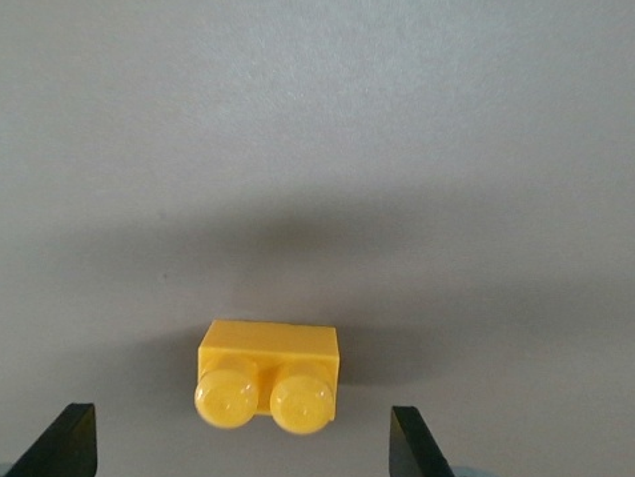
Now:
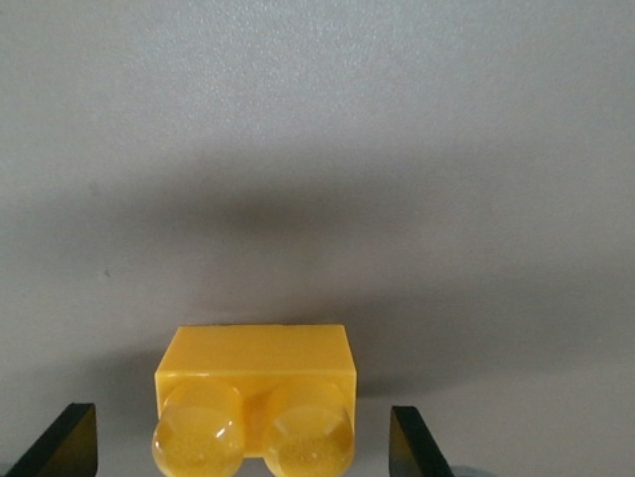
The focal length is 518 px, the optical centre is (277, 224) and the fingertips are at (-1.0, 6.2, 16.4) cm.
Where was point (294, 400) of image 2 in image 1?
[295, 372]
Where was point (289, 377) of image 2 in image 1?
[293, 358]
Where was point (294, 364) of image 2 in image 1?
[297, 349]
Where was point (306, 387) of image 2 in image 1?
[304, 365]
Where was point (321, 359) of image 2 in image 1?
[316, 347]
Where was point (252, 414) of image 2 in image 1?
[264, 381]
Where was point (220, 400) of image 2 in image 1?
[243, 369]
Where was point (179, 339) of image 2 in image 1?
[214, 327]
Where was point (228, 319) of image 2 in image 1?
[250, 316]
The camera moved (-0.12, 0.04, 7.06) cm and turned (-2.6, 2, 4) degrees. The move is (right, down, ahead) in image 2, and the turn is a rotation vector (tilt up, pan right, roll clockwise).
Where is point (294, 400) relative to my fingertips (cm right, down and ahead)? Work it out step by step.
Match in image 1: (295, 372)
Lens distortion: small
With the camera's turn undone = (295, 372) rotated by (2.6, -2, -4) degrees = (286, 346)
Parallax in y = 346 - 400 = -54 px
Pixels from centre = 346 - 224 = 122 px
Depth = (focal length * move down - pixels from centre * move ahead) / parallax = (518 * 0.04 - 122 * 7.06) / (-54) = (20.72 - 861.32) / (-54) = -840.6 / (-54) = 15.6 cm
Right of the camera = (x - centre x) * depth / focal length = (294 - 277) * 15.6 / 518 = 0.5 cm
Down from the camera = (y - centre y) * depth / focal length = (400 - 224) * 15.6 / 518 = 5.3 cm
From the fingertips = (right, down, depth) - fingertips = (0.5, 5.3, 15.6) - (-1.0, 6.2, 16.4) = (1.5, -0.9, -0.8) cm
Between the fingers? yes
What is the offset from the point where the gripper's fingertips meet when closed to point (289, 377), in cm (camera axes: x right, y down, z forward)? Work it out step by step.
Match in image 1: (293, 358)
Lens distortion: small
With the camera's turn undone = (293, 358) rotated by (2.6, -2, -4) degrees = (283, 332)
Parallax in y = 332 - 377 = -45 px
Pixels from centre = 332 - 224 = 108 px
Depth = (focal length * move down - pixels from centre * move ahead) / parallax = (518 * 0.04 - 108 * 7.06) / (-45) = (20.72 - 762.48) / (-45) = -741.76 / (-45) = 16.5 cm
Right of the camera = (x - centre x) * depth / focal length = (289 - 277) * 16.5 / 518 = 0.4 cm
Down from the camera = (y - centre y) * depth / focal length = (377 - 224) * 16.5 / 518 = 4.9 cm
From the fingertips = (right, down, depth) - fingertips = (0.4, 4.9, 16.5) - (-1.0, 6.2, 16.4) = (1.4, -1.3, 0.1) cm
Between the fingers? maybe
